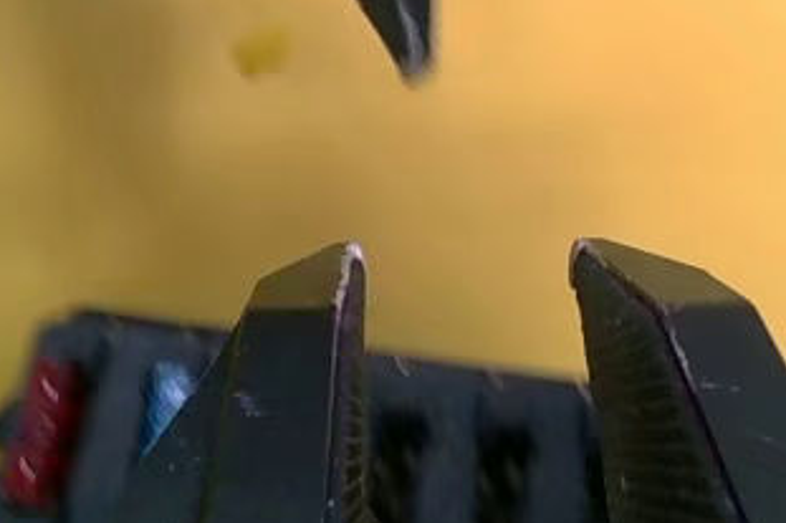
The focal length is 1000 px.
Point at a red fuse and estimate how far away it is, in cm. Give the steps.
Pixel: (54, 408)
Opposite edges: (26, 509), (62, 362)
Apparent size = sqrt((62 - 26)**2 + (509 - 362)**2) = 151 px
Real size ~ 2.0 cm
Depth = focal length * real size / apparent size = 1000 * 2.0 / 151 = 13.2 cm
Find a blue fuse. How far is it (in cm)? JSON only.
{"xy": [165, 377], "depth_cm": 14.1}
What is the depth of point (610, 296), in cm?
8.8
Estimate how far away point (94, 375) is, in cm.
14.1
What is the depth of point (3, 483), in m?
0.132
